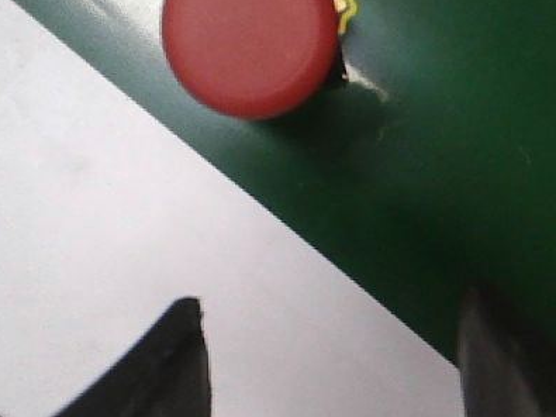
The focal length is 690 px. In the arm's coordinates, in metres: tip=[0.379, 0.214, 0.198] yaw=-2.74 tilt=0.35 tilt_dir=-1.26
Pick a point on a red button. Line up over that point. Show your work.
Red button: at (248, 16)
Spot straight below the gripper: (331, 252)
Offset right in the image: about -0.017 m
Offset up in the image: about 0.063 m
Image right, in the arm's axes = (cos(yaw), sin(yaw)) = (cos(-2.74), sin(-2.74)) = (-0.920, -0.391)
Image up, in the arm's axes = (-sin(yaw), cos(yaw)) = (0.391, -0.920)
Move = offset right * image right + offset up * image up = -0.017 * (-0.920, -0.391) + 0.063 * (0.391, -0.920) = (0.040, -0.051) m
Goal = tip + move = (0.379, 0.214) + (0.040, -0.051) = (0.419, 0.163) m
Distance to move = sqrt(0.040^2 + (-0.051)^2) = 0.065 m
Lined up already (within 0.02 m)? 0.065 >= 0.02, so no
